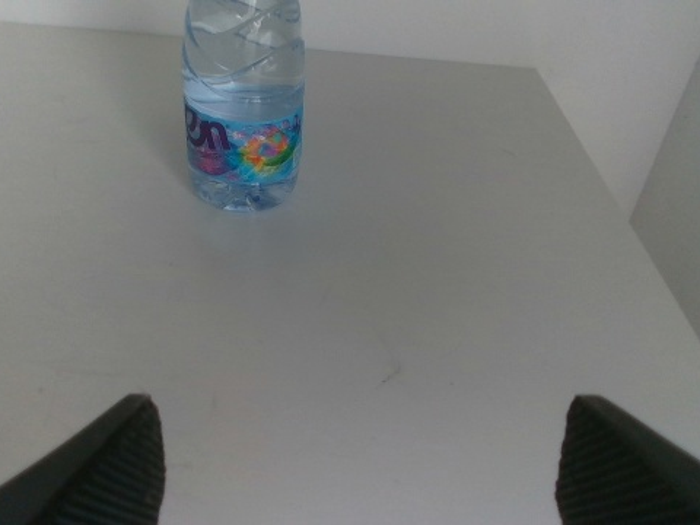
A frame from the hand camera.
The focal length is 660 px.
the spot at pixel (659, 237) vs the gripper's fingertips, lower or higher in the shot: higher
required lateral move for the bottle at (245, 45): left
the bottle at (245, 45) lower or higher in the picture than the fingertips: higher
